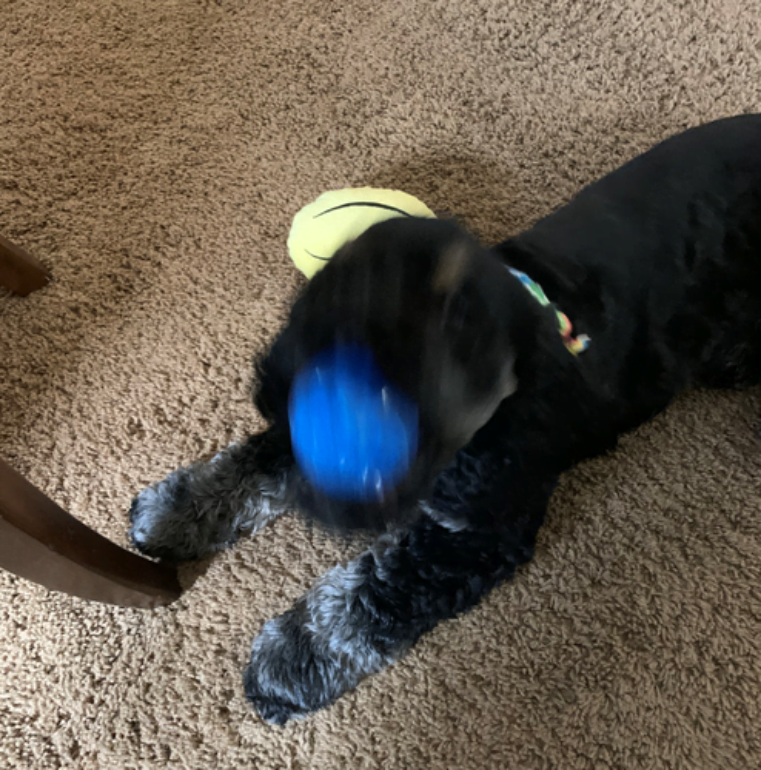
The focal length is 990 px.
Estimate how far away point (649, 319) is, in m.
0.646
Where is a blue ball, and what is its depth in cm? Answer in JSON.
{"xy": [352, 425], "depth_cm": 47.9}
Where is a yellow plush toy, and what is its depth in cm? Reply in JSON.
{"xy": [344, 222], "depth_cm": 70.2}
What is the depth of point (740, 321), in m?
0.688
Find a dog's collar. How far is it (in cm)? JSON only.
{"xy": [561, 316], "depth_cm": 57.8}
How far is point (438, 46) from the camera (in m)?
0.938
